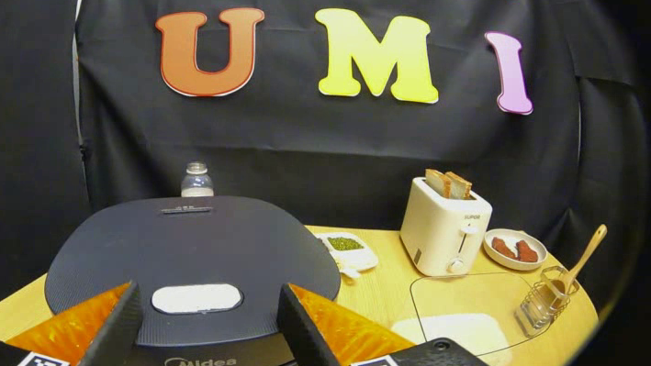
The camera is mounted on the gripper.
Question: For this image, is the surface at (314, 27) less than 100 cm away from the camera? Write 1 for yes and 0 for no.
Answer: 1

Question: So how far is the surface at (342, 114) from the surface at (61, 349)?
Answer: 72.8 cm.

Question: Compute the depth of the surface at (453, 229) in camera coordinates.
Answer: 45.4 cm.

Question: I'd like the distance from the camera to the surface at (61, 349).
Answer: 5.4 cm.

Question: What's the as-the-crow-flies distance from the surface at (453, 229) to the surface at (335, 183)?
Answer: 36.8 cm.

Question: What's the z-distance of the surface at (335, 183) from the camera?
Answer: 75.6 cm.

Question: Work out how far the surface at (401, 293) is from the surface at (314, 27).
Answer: 69.2 cm.

